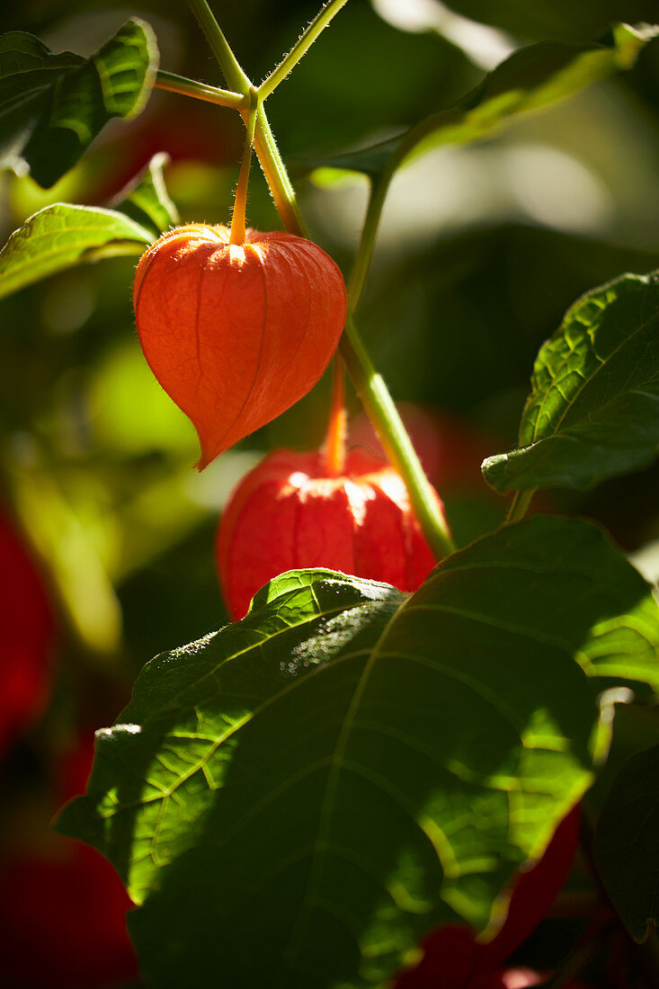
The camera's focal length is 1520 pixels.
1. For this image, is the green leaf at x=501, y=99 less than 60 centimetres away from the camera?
Yes.
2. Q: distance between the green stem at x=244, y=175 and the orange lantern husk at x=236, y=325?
Approx. 4 centimetres.
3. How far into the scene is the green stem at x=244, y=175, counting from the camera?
Approx. 31 centimetres.
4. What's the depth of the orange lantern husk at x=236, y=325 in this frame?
Approx. 30 centimetres.
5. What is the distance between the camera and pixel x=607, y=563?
Approx. 28 centimetres.
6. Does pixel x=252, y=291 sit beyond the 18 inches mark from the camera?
No.
